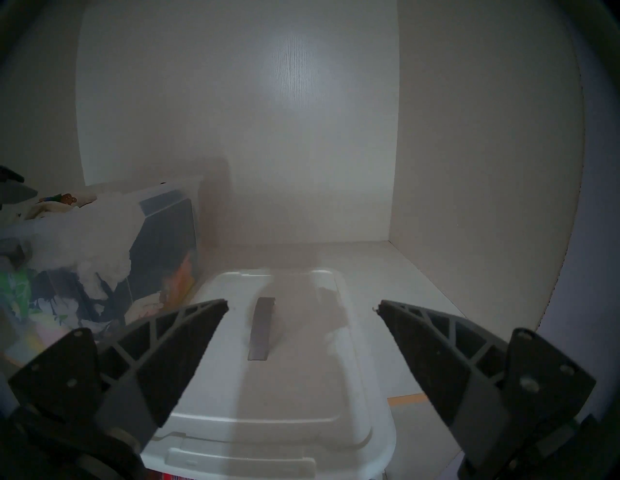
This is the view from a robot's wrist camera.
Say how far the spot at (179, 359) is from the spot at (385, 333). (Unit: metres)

Roughly 0.351m in a straight line.

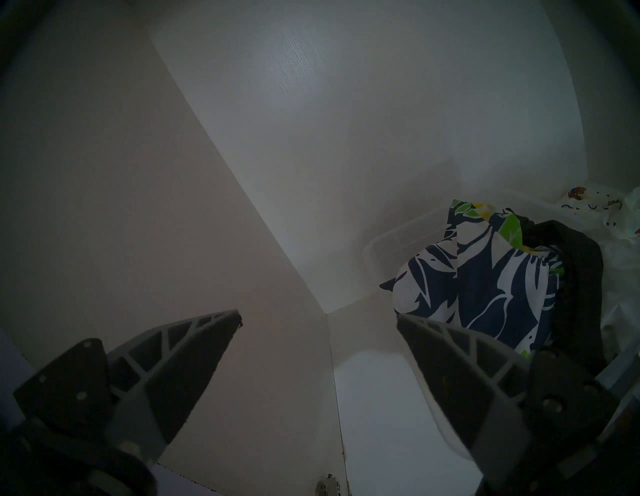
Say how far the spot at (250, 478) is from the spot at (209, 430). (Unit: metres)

Roughly 0.067m in a straight line.

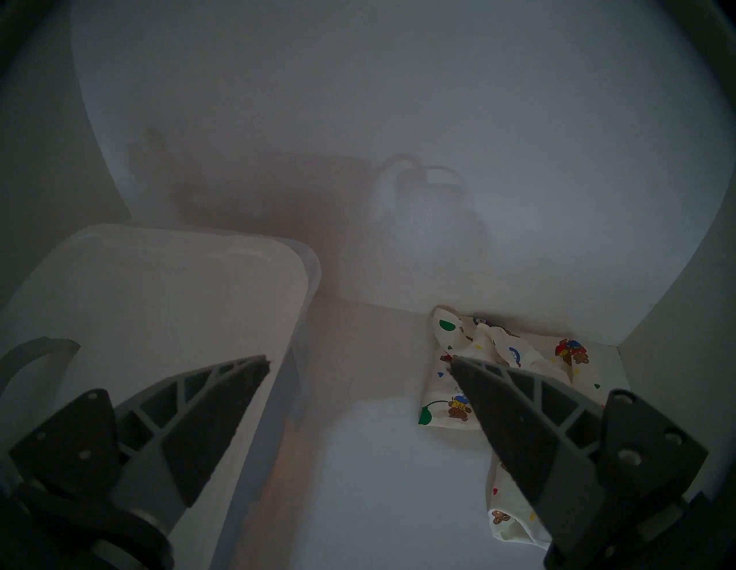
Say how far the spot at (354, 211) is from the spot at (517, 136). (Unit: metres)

Roughly 0.216m in a straight line.

